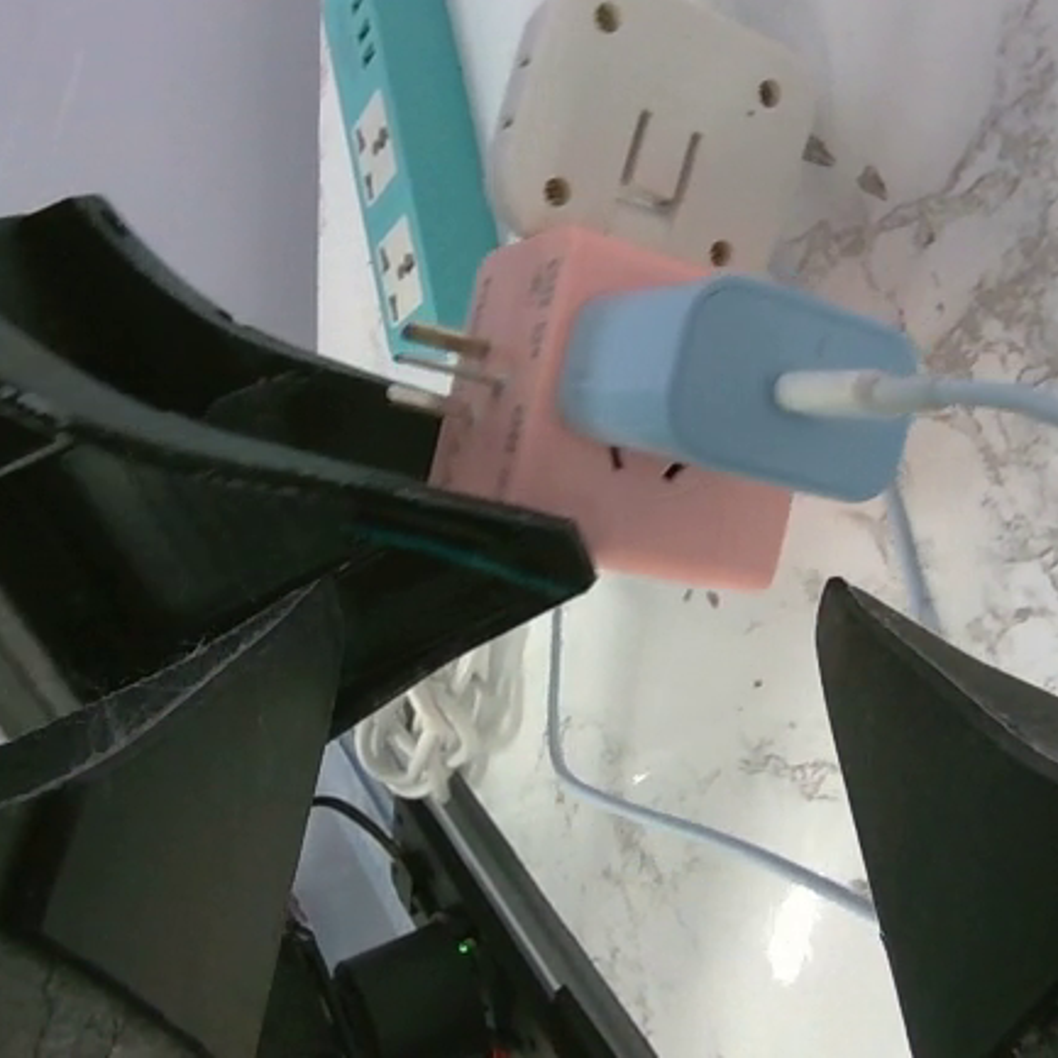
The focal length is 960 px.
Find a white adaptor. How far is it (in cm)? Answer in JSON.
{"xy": [656, 118], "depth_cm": 19.6}
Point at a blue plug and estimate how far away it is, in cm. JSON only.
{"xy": [673, 372], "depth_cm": 13.6}
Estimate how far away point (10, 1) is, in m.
0.445
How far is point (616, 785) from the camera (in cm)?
33.8
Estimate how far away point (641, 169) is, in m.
0.197
